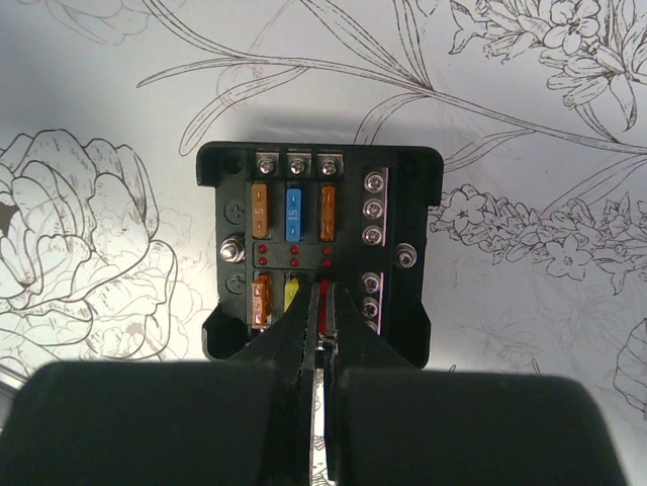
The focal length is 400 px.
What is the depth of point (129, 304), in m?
0.189
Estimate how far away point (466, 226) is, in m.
0.175
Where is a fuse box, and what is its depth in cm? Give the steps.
Position in the image: (321, 213)
Edge pixels: (216, 249), (424, 256)
Size in pixels = √((424 - 216)² + (256 - 249)²) = 208 px
Real size ≈ 8.1 cm
Depth = focal length × real size / size in pixels = 400 × 8.1 / 208 = 15.6 cm
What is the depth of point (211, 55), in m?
0.167
